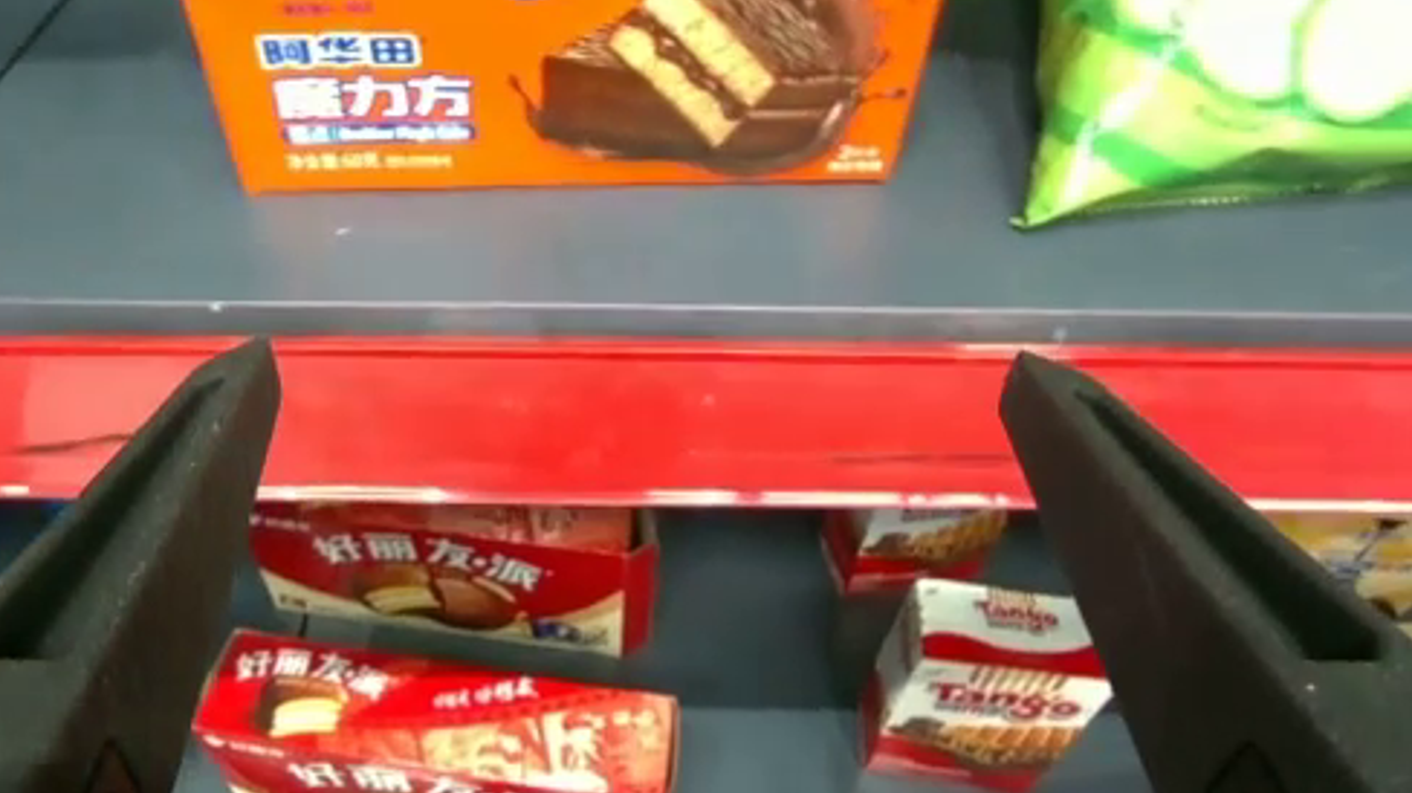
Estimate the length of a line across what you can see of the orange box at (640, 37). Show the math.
Physical span ≈ 17.8 cm
Endpoints: (195, 37), (927, 37)
Span in pixels = 927 - 195 = 732 px
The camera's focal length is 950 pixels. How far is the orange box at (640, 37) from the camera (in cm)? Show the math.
Distance from the camera = focal length * physical span / span in pixels = 950 * 17.8 / 732 = 23.1 cm
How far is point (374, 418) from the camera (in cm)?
23.1
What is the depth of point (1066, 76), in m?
0.245
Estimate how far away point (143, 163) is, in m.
0.272
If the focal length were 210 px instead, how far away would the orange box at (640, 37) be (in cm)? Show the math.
Distance from the camera = focal length * physical span / span in pixels = 210 * 17.8 / 732 = 5.1 cm
